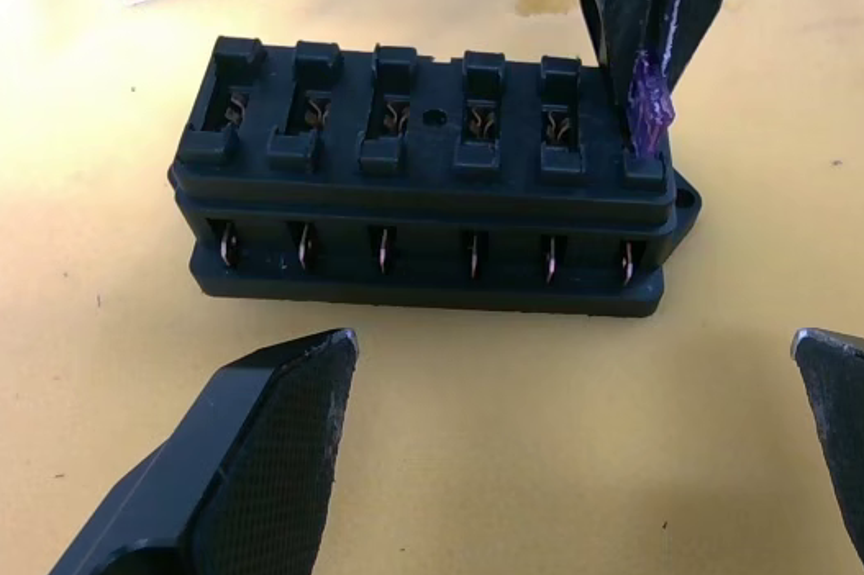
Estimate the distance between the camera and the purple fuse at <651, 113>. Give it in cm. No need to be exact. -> ~11 centimeters.
